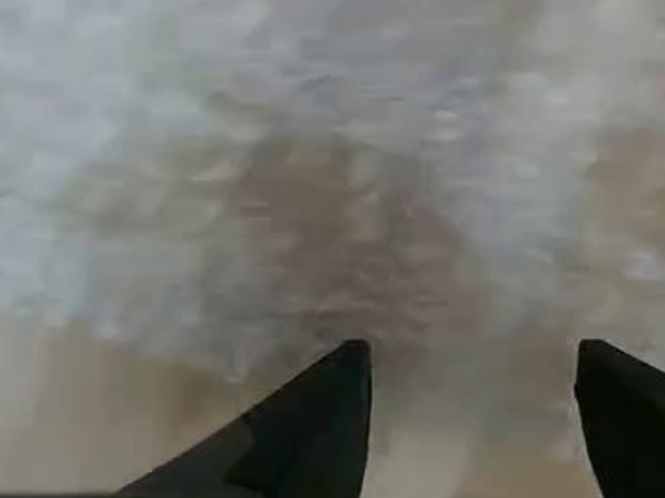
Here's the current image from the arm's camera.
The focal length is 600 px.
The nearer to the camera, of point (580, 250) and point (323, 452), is point (323, 452).
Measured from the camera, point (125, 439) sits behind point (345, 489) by 0.021 meters.
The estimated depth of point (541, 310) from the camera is 0.108 meters.
